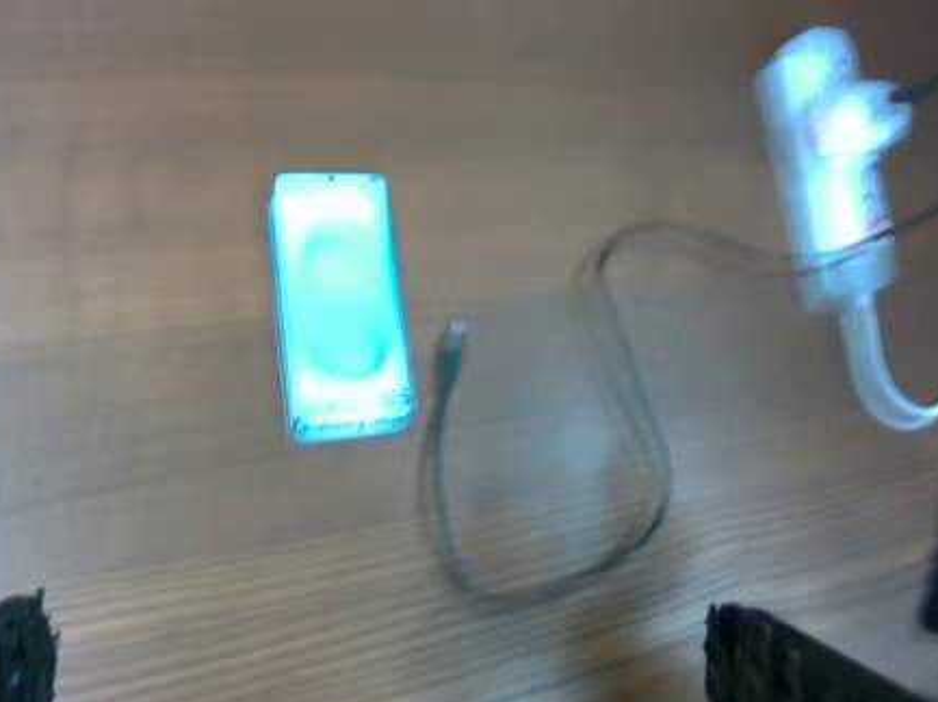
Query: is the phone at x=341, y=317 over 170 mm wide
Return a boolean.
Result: False
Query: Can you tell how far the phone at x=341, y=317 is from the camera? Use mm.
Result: 404
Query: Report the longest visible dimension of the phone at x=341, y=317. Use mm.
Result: 156
